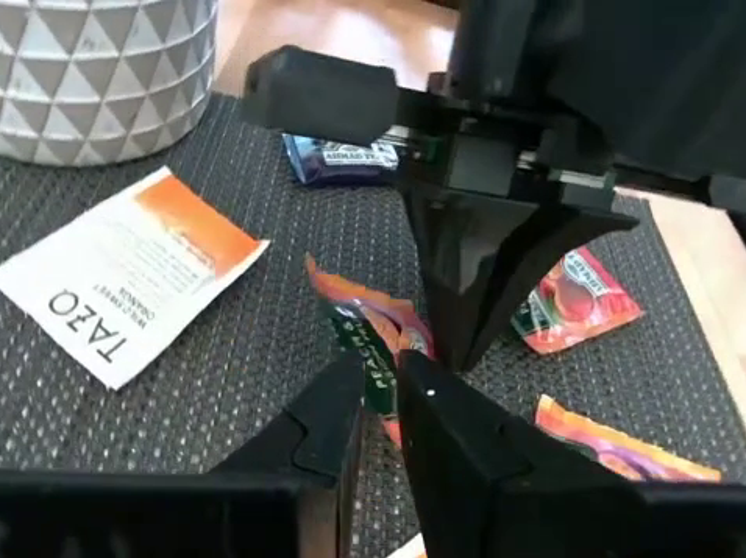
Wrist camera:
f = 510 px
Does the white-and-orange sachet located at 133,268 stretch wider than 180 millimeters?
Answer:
no
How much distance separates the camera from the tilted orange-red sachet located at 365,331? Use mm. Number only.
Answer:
187
